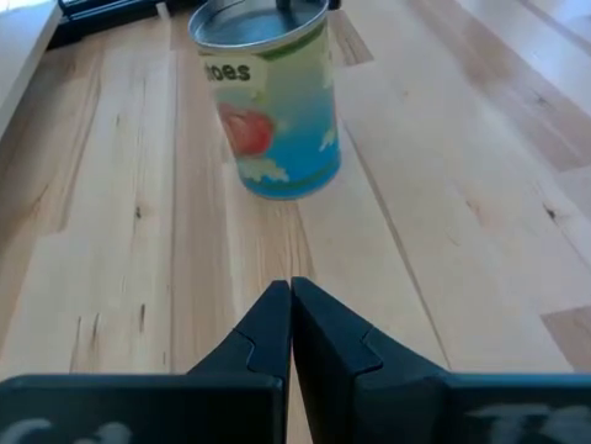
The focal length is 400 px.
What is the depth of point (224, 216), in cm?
24.7
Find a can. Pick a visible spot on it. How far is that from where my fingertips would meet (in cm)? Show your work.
Where the fingertips would meet: pixel (287, 295), depth ~ 11.0 cm
Can: pixel (271, 105), depth ~ 20.2 cm
Ahead = object depth - fingertip depth = 20.2 - 11.0 = 9.2 cm
Right of the fingertips ~ 0.1 cm
Down from the fingertips ~ -8.0 cm
Distance = sqrt(ahead**2 + right**2 + down**2) = sqrt(9.2**2 + 0.1**2 + (-8.0)**2) = 12.2 cm
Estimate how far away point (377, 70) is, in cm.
31.0
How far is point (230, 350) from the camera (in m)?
0.07
